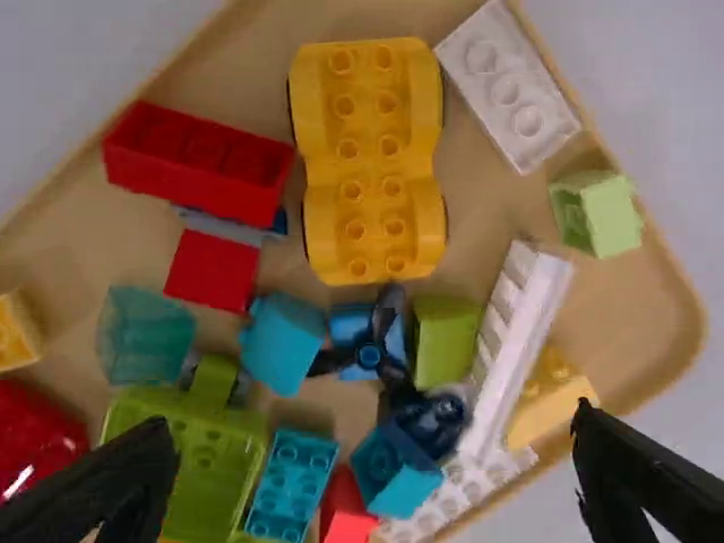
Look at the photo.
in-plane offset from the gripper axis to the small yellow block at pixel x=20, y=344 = left by 156mm, then down by 40mm
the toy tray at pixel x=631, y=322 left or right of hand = right
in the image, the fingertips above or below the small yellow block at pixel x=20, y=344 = below
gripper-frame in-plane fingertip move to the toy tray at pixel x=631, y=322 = right by 134mm, then down by 49mm
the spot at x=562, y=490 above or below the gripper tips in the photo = below
